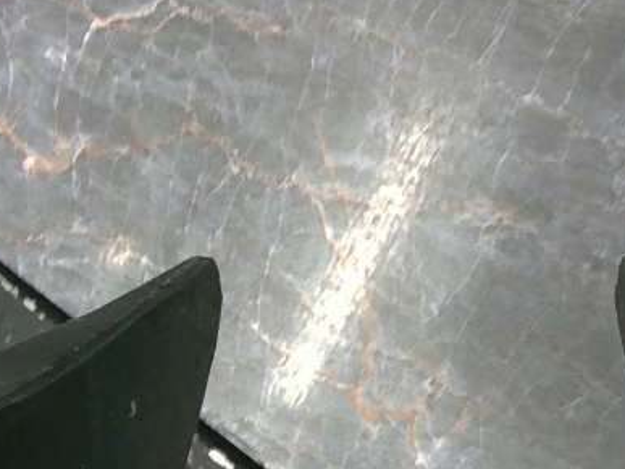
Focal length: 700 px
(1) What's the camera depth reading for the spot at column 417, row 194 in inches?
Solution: 9.5 inches.
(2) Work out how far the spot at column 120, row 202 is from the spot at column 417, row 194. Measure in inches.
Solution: 4.9 inches.
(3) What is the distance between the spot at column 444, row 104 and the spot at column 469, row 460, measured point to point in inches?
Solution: 4.7 inches.
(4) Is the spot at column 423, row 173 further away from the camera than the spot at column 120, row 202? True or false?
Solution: False.
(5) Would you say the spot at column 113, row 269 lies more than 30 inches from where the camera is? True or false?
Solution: False.
